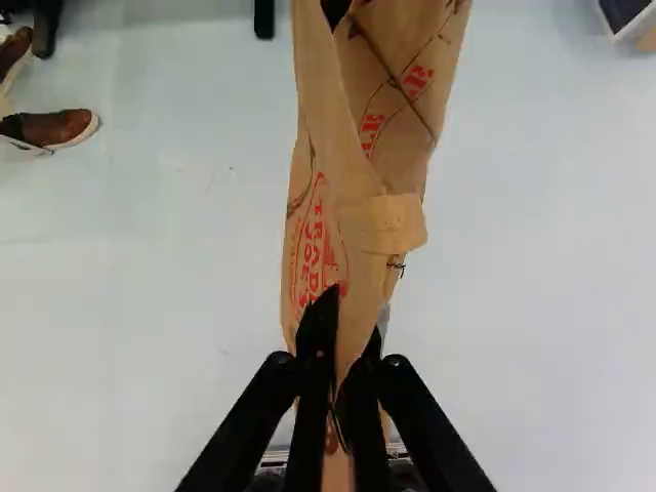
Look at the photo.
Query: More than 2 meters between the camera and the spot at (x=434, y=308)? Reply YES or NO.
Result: NO
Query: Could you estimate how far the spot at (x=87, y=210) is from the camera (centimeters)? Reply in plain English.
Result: The estimated depth of the spot at (x=87, y=210) from the camera is 80.6 centimeters.
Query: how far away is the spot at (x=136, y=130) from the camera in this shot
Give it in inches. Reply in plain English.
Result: Seen from the camera, the spot at (x=136, y=130) lies at a depth of 32.7 inches.
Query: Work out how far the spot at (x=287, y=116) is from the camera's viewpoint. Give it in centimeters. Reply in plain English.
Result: The range from the camera to the spot at (x=287, y=116) is 83.3 centimeters.
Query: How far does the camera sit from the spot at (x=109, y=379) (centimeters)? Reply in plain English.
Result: From where the picture was taken, the spot at (x=109, y=379) is about 75.7 centimeters away.
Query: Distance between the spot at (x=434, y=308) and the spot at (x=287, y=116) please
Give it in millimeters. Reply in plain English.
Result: The distance of the spot at (x=434, y=308) from the spot at (x=287, y=116) is about 798 millimeters.
